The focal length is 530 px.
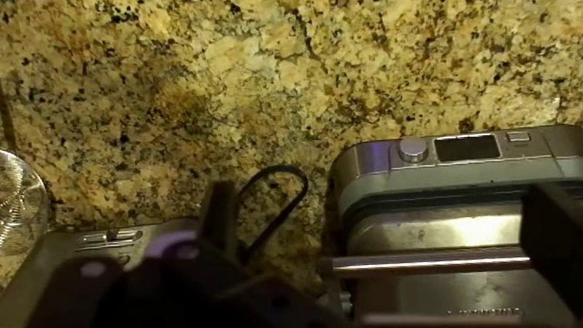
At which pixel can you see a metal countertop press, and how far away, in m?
[467,226], 0.550 m

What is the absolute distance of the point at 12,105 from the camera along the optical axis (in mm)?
653

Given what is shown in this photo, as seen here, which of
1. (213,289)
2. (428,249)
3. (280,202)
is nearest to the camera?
(213,289)

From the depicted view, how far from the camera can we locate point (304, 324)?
8.7 centimetres

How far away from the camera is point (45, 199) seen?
72.5cm

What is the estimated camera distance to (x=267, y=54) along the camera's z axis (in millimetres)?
598

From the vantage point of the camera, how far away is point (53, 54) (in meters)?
0.613

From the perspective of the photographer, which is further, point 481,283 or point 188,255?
point 481,283

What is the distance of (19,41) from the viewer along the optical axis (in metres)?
0.607

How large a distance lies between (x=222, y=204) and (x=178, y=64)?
498 millimetres

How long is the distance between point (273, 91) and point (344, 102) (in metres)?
0.085

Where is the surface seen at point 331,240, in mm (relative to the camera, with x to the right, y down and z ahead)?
(55, 106, 734)

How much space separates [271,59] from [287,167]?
142 millimetres

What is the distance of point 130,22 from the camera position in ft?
1.928

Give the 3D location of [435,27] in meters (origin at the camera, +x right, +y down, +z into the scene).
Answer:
(0.154, -0.147, 0.572)

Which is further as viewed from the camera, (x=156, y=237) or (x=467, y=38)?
(x=156, y=237)

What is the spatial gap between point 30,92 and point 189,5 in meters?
0.233

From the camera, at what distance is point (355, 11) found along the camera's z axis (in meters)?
0.567
